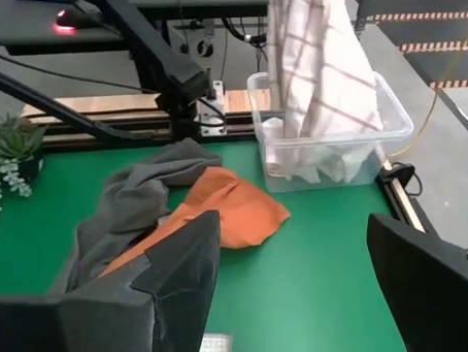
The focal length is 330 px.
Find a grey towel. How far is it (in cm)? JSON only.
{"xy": [131, 209], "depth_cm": 47.3}
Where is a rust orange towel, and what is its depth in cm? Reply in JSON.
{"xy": [253, 214], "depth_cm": 55.3}
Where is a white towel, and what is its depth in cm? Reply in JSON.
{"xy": [319, 67], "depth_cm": 49.1}
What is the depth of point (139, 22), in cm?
57.9
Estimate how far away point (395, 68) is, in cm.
253.3
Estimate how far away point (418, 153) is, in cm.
192.4
